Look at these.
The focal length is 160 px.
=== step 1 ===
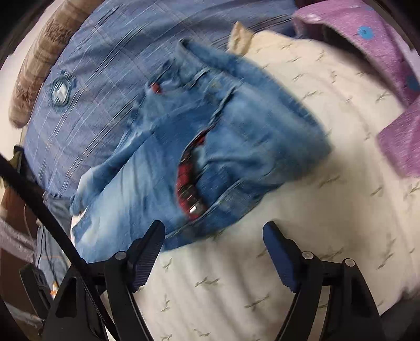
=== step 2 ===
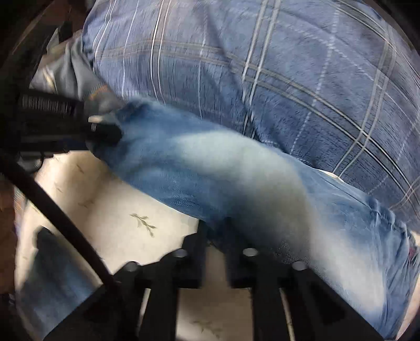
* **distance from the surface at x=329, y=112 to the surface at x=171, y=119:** 0.166 meters
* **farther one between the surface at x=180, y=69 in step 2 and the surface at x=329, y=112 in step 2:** The surface at x=180, y=69 in step 2
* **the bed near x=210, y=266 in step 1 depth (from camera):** 0.125 meters
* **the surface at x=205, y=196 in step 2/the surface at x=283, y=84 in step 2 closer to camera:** The surface at x=205, y=196 in step 2
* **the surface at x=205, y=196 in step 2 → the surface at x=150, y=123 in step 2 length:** 0.085 meters
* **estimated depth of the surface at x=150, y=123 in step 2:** 0.136 meters
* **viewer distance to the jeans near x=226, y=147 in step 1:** 0.120 meters
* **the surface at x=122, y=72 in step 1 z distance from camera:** 0.289 meters
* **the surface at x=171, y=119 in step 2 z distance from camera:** 0.138 meters
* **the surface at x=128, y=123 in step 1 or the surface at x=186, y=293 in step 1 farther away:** The surface at x=128, y=123 in step 1
